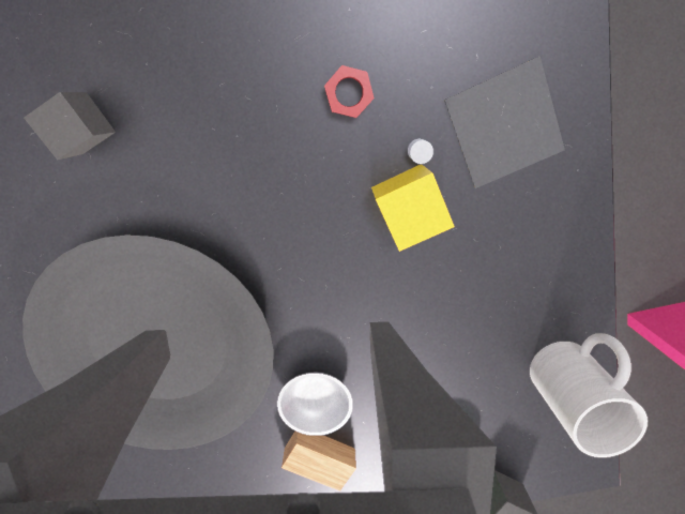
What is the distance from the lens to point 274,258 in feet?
1.49

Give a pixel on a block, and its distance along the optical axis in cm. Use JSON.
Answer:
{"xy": [412, 207], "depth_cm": 38.2}

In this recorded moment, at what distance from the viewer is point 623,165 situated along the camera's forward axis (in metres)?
1.31

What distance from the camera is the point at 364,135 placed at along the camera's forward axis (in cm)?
41.2

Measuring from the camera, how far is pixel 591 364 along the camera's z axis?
0.45 metres

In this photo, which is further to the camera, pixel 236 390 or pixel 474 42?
pixel 236 390

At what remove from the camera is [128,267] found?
1.458 feet

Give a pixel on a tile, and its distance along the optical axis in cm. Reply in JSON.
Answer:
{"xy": [505, 122], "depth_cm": 40.6}

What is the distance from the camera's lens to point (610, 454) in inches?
16.55

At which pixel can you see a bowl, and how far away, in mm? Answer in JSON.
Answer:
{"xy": [315, 404], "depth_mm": 512}

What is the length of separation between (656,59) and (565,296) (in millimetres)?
1133

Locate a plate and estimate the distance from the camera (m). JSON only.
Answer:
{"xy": [154, 296], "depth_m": 0.462}

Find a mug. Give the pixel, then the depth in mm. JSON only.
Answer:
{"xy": [585, 390], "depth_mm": 417}

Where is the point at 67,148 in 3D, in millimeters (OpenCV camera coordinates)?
(-235, -93, 374)

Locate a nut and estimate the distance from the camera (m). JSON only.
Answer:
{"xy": [364, 89], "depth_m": 0.379}

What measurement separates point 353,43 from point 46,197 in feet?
1.08

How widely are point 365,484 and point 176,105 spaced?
49.6cm

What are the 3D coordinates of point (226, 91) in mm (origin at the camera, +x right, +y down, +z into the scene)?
(-106, -151, 397)

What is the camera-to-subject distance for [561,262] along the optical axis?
45.8 cm

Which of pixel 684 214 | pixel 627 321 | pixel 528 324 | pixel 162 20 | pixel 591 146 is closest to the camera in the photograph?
pixel 162 20

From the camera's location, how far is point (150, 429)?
1.663 ft

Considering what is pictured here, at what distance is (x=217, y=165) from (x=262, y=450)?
0.35m
